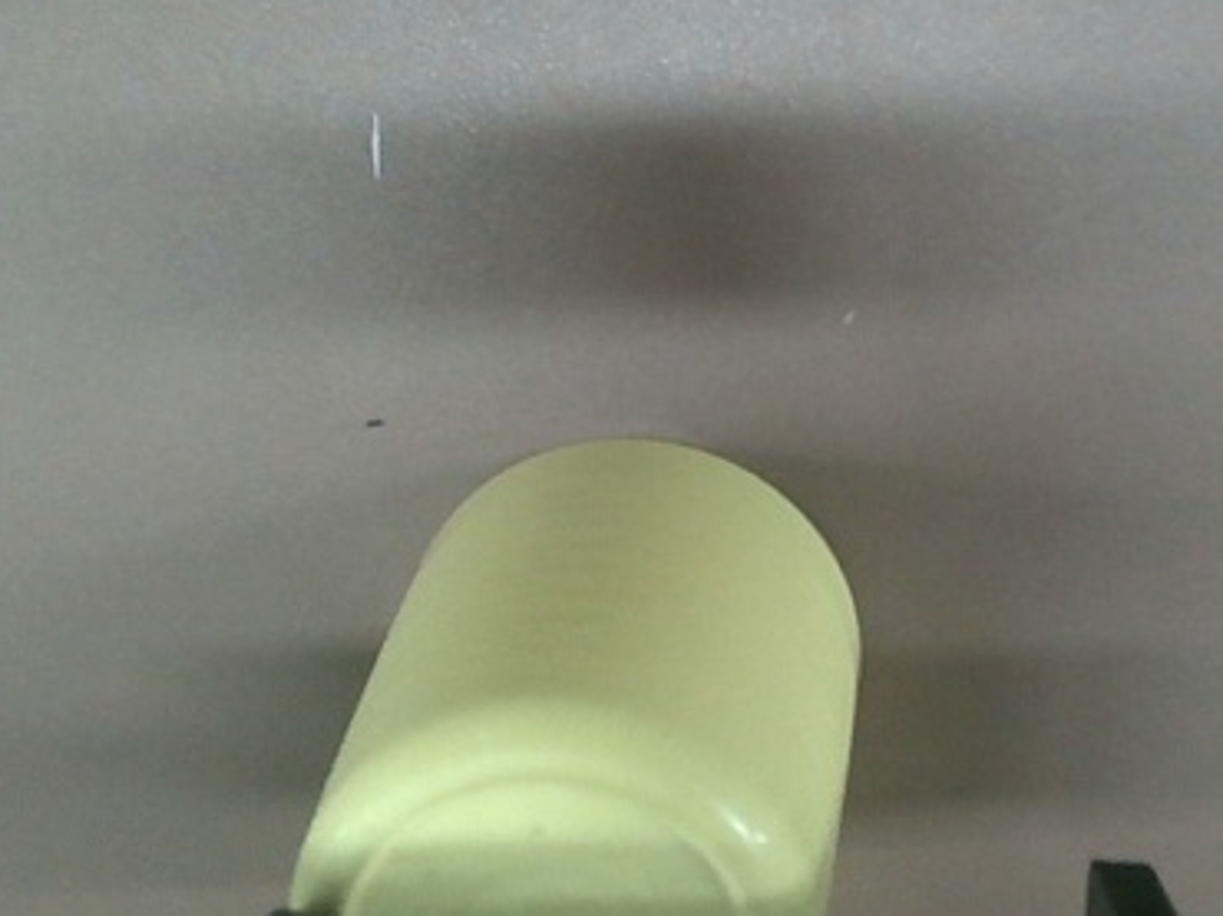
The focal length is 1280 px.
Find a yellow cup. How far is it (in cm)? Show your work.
Location: (570, 851)
Opposite edges: (351, 726), (827, 885)
Apparent span = √((827 - 351)² + (885 - 726)²) = 502 px
Actual span ≈ 5.7 cm
Distance from the camera = focal length · actual span / apparent span = 1280 · 5.7 / 502 = 14.5 cm
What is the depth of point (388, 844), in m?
0.134
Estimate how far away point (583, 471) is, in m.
0.198
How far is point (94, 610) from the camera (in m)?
0.212
